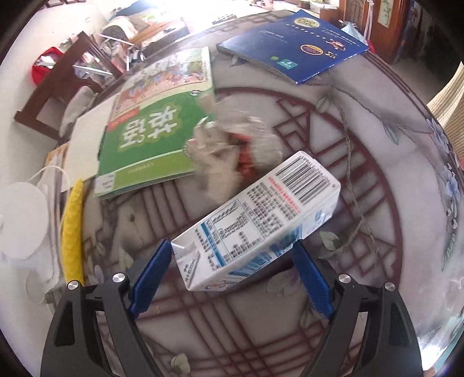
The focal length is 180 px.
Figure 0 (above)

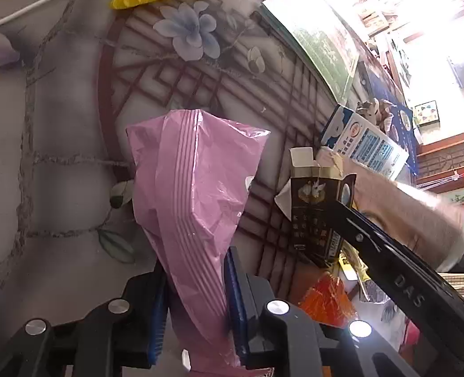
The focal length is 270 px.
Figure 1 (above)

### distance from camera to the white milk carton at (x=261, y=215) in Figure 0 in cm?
10.4

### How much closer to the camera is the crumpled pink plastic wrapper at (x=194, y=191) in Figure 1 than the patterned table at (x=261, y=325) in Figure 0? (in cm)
3.2

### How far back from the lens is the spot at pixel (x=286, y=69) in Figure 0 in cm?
18.3

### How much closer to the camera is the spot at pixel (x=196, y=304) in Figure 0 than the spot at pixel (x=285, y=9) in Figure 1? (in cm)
17.8

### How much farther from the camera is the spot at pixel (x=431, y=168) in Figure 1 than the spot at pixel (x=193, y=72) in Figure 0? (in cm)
192.2

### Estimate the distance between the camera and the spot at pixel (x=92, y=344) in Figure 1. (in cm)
5.6

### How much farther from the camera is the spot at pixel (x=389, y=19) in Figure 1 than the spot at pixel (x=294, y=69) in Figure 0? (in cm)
311.3

